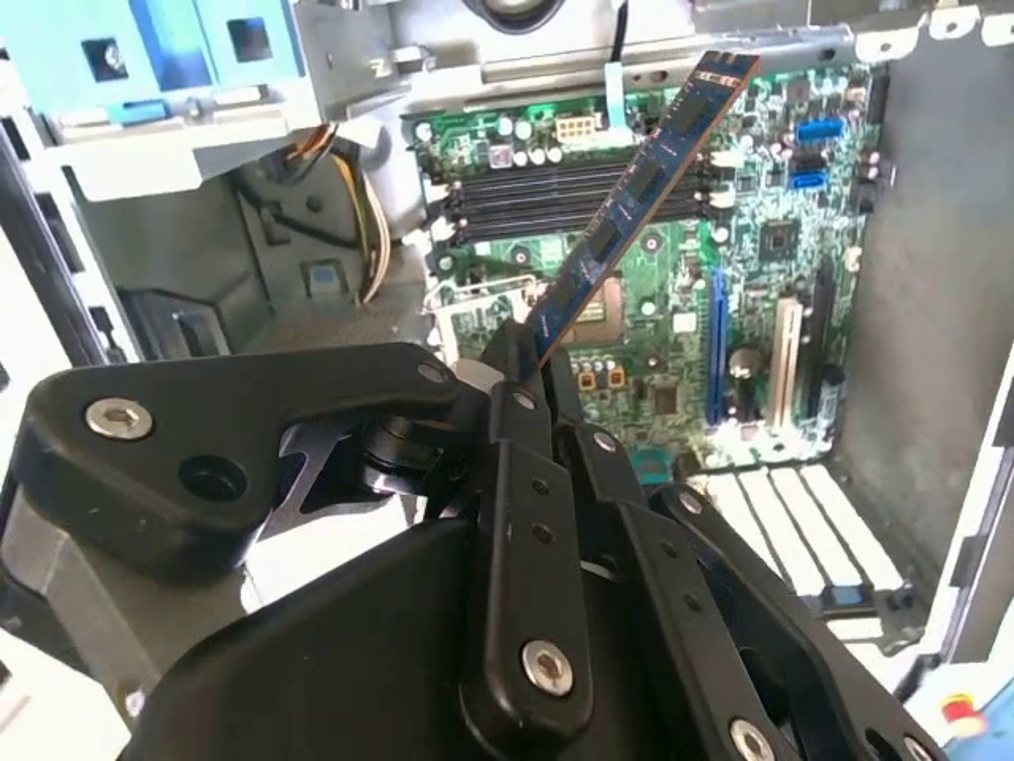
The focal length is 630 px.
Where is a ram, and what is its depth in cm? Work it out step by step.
Position in the image: (634, 198)
Opposite edges: (523, 362), (736, 54)
Span in pixels = sqrt((736 - 523)^2 + (362 - 54)^2) = 374 px
True span ≈ 8.2 cm
Distance = focal length * true span / span in pixels = 630 * 8.2 / 374 = 13.8 cm
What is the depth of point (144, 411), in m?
0.072
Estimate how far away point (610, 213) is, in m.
0.148
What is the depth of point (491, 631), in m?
0.064
